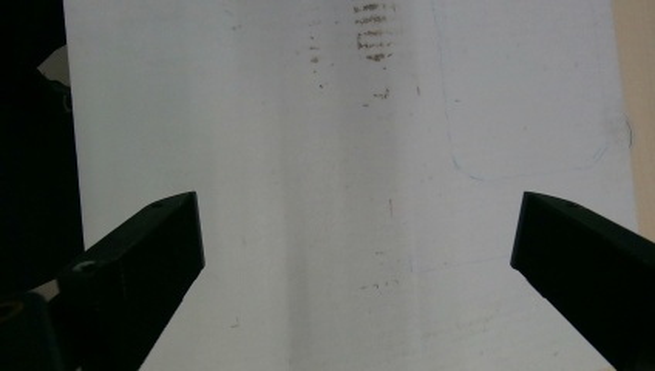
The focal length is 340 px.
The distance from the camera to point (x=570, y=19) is 13.1 inches.
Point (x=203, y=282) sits 10.2 inches from the camera.
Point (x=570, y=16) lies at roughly 13.1 inches from the camera.
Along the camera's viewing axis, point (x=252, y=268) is 10.5 inches out.
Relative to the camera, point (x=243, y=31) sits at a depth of 10.7 inches.
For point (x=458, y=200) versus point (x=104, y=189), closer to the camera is point (x=104, y=189).
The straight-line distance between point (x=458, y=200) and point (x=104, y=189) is 11.4 inches.
